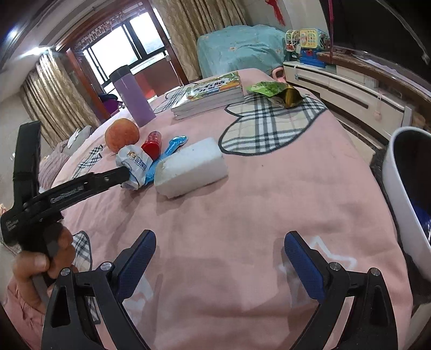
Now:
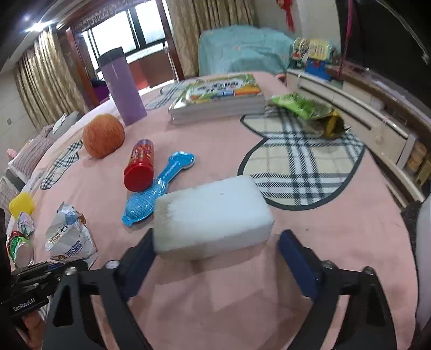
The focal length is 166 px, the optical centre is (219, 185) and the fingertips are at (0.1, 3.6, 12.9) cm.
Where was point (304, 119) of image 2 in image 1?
[270, 97]
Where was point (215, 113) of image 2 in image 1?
[206, 107]
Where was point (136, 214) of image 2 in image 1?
[149, 175]
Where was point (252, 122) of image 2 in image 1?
[232, 108]
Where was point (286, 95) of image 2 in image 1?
[259, 82]
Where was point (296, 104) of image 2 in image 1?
[265, 88]
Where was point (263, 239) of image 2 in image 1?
[224, 173]
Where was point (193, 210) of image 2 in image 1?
[176, 161]
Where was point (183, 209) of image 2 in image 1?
[171, 162]
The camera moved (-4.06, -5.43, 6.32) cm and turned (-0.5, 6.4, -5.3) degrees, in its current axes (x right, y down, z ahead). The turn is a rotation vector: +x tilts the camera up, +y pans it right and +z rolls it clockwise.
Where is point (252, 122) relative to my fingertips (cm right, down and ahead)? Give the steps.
Match in image 1: (232, 108)
Lens distortion: small
With the camera's turn undone = (232, 108) rotated by (0.5, -6.4, 5.3) degrees = (221, 107)
Parallax in x = 221 - 252 = -31 px
Pixels from centre = 221 - 219 = 2 px
Depth = (focal length * move right - pixels from centre * move ahead) / parallax = (166 * (-4.06) - 2 * 6.32) / (-31) = (-673.96 - 12.64) / (-31) = -686.6 / (-31) = 22.1 cm
Right of the camera ≈ 4.7 cm
Down from the camera ≈ -8.9 cm
Offset = (right, down, depth) - fingertips = (4.7, -8.9, 22.1) - (0.1, 3.6, 12.9) = (4.6, -12.5, 9.2) cm
Between the fingers? no
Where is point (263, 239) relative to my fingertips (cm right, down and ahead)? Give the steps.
Match in image 1: (224, 173)
Lens distortion: small
With the camera's turn undone = (224, 173) rotated by (0.5, -6.4, 5.3) degrees = (207, 171)
Parallax in y = 171 - 239 = -68 px
Pixels from centre = 171 - 185 = -14 px
Depth = (focal length * move down - pixels from centre * move ahead) / parallax = (166 * (-5.43) - (-14) * 6.32) / (-68) = (-901.38 - (-88.48)) / (-68) = -812.9 / (-68) = 12.0 cm
Right of the camera ≈ 3.4 cm
Down from the camera ≈ 4.1 cm
Offset = (right, down, depth) - fingertips = (3.4, 4.1, 12.0) - (0.1, 3.6, 12.9) = (3.3, 0.5, -0.9) cm
Between the fingers? maybe
